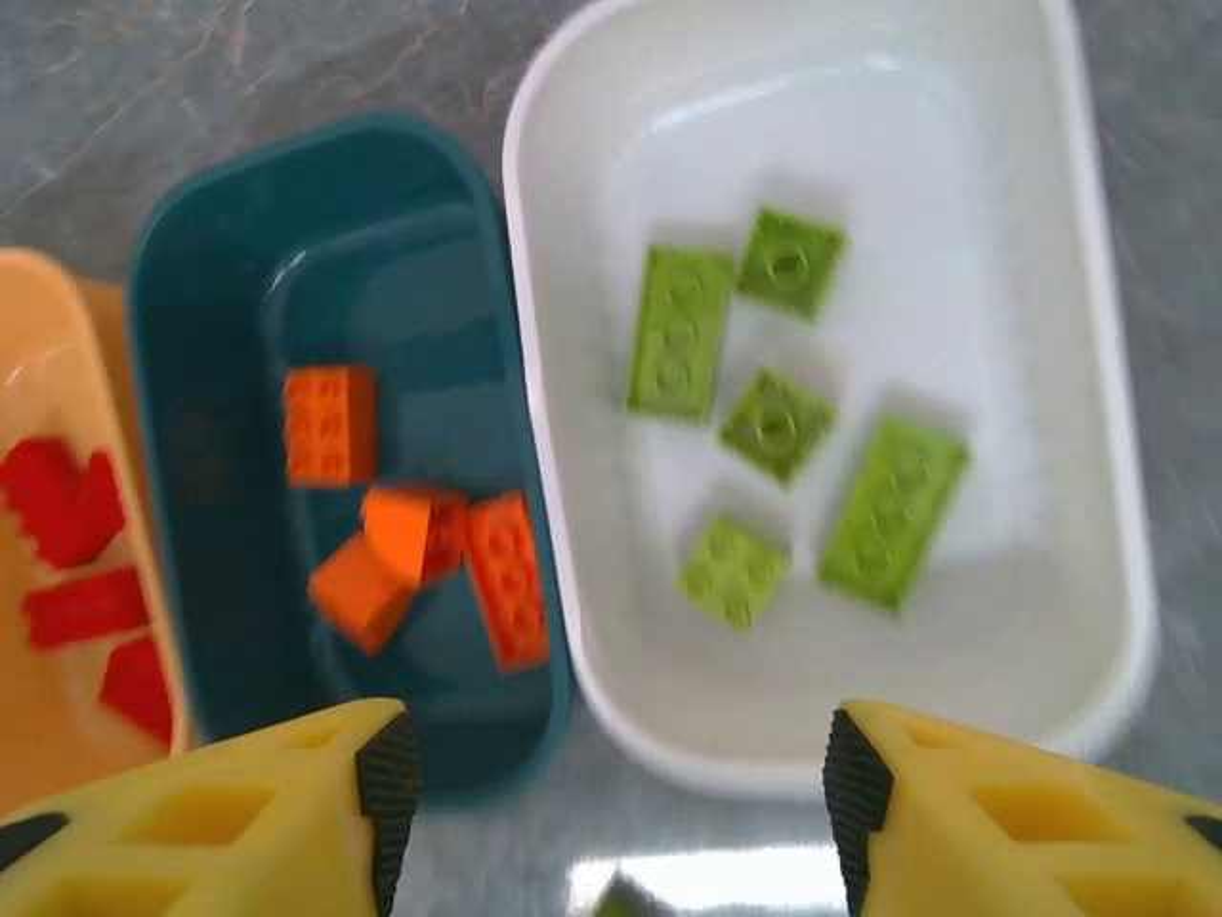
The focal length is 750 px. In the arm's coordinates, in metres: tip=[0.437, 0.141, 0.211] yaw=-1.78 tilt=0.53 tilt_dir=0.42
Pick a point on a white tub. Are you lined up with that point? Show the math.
White tub: pixel (955, 191)
Spot straight below the gripper: (792, 530)
Offset right in the picture ≈ 0.056 m
Offset up in the picture ≈ 0.118 m
Picture right, in the arm's axes = (cos(yaw), sin(yaw)) = (cos(-1.78), sin(-1.78)) = (-0.208, -0.978)
Picture up, in the arm's axes = (-sin(yaw), cos(yaw)) = (0.978, -0.208)
Move = offset right × picture right + offset up × picture up = 0.056 × (-0.208, -0.978) + 0.118 × (0.978, -0.208) = (0.104, -0.079) m
Goal = tip + move = (0.437, 0.141) + (0.104, -0.079) = (0.541, 0.062) m
Distance to move = √(0.104² + (-0.079)²) = 0.131 m
Lined up (within 0.02 m)? 0.131 ≥ 0.02, so no
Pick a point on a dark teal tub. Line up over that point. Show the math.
Dark teal tub: pixel (325, 249)
Spot straight below the gripper: (792, 530)
Offset right in the picture ≈ -0.202 m
Offset up in the picture ≈ 0.119 m
Picture right, in the arm's axes = (cos(yaw), sin(yaw)) = (cos(-1.78), sin(-1.78)) = (-0.208, -0.978)
Picture up, in the arm's axes = (-sin(yaw), cos(yaw)) = (0.978, -0.208)
Move = offset right × picture right + offset up × picture up = -0.202 × (-0.208, -0.978) + 0.119 × (0.978, -0.208) = (0.158, 0.173) m
Goal = tip + move = (0.437, 0.141) + (0.158, 0.173) = (0.595, 0.314) m
Distance to move = √(0.158² + 0.173²) = 0.234 m
Already lined up (within 0.02 m)? 0.234 ≥ 0.02, so no
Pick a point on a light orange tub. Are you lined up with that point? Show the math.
Light orange tub: pixel (48, 344)
Spot straight below the gripper: (792, 530)
Offset right in the picture ≈ -0.371 m
Offset up in the picture ≈ 0.083 m
Picture right, in the arm's axes = (cos(yaw), sin(yaw)) = (cos(-1.78), sin(-1.78)) = (-0.208, -0.978)
Picture up, in the arm's axes = (-sin(yaw), cos(yaw)) = (0.978, -0.208)
Move = offset right × picture right + offset up × picture up = -0.371 × (-0.208, -0.978) + 0.083 × (0.978, -0.208) = (0.158, 0.346) m
Goal = tip + move = (0.437, 0.141) + (0.158, 0.346) = (0.595, 0.487) m
Distance to move = √(0.158² + 0.346²) = 0.380 m
Lined up (within 0.02 m)? 0.380 ≥ 0.02, so no
